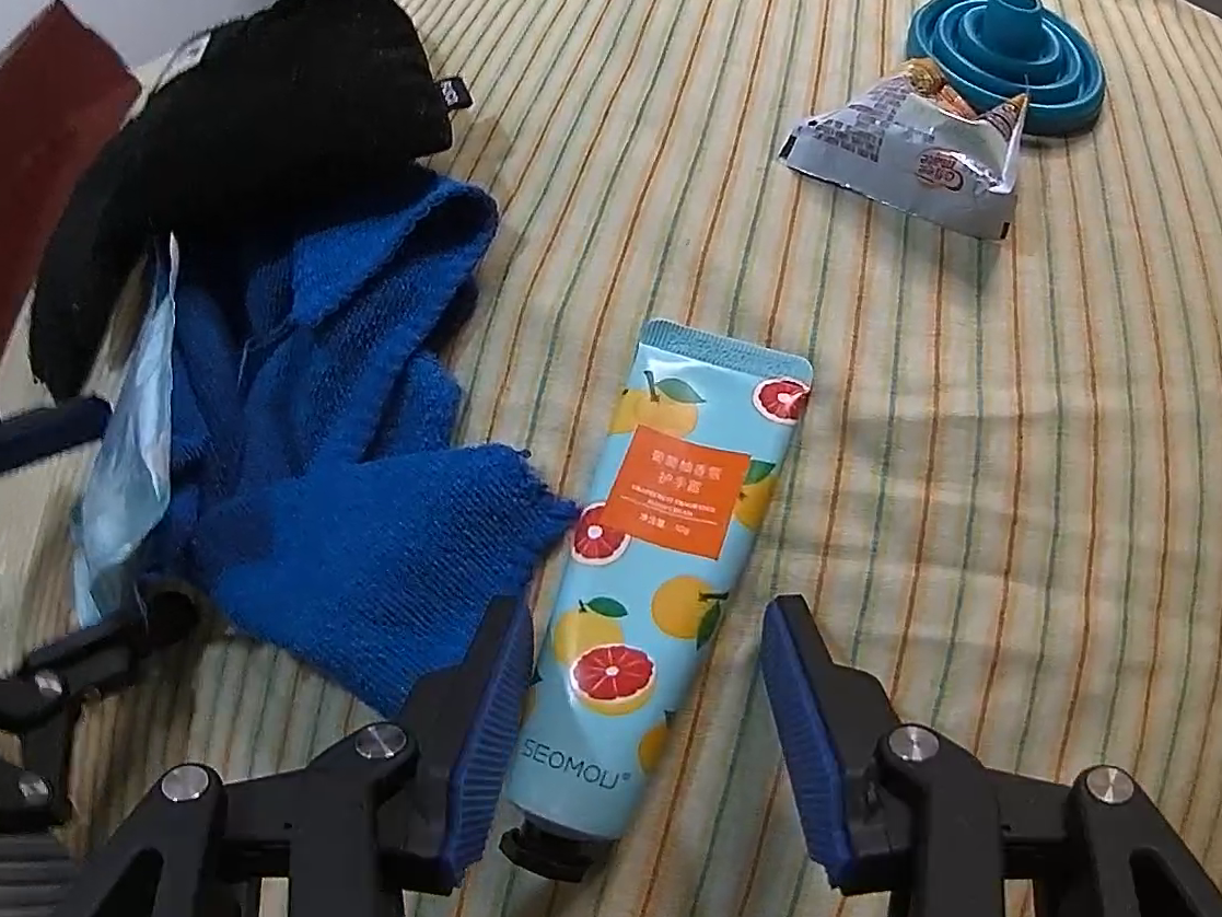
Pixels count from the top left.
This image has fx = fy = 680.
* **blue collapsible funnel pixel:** 1003,43
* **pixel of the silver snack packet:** 917,162
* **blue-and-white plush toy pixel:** Blue-and-white plush toy not visible.
